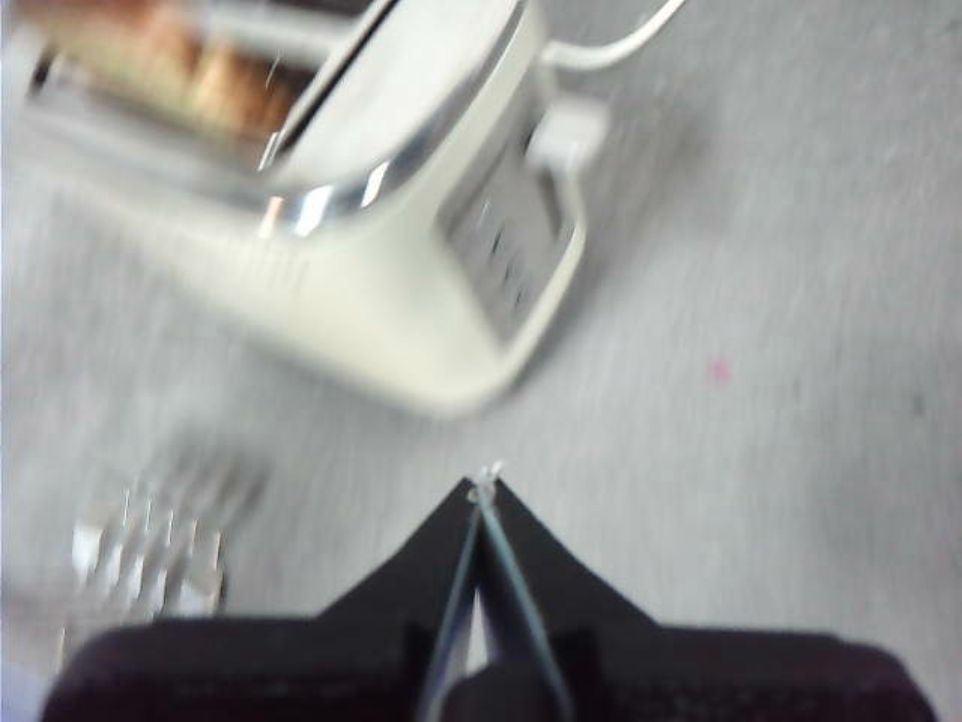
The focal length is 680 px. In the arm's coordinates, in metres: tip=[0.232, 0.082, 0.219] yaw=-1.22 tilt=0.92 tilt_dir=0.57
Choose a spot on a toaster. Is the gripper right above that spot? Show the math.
Toaster: pixel (396, 239)
Spot straight below the gripper: (610, 637)
Error right in the image ≈ -0.048 m
Error up in the image ≈ 0.110 m
Image right, in the arm's axes = (cos(yaw), sin(yaw)) = (cos(-1.22), sin(-1.22)) = (0.344, -0.939)
Image up, in the arm's axes = (-sin(yaw), cos(yaw)) = (0.939, 0.344)
Move = error right × image right + error up × image up = -0.048 × (0.344, -0.939) + 0.110 × (0.939, 0.344) = (0.087, 0.083) m
Goal = tip + move = (0.232, 0.082) + (0.087, 0.083) = (0.319, 0.165) m
Distance to move = √(0.087² + 0.083²) = 0.120 m
Lined up (within 0.02 m)? 0.120 ≥ 0.02, so no
